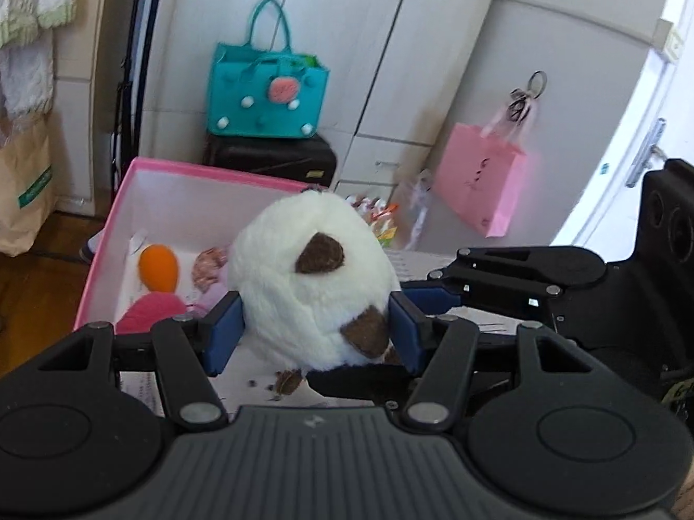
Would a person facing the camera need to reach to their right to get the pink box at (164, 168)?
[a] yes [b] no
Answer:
[a]
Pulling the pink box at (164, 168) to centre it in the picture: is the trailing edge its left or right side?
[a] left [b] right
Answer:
[a]
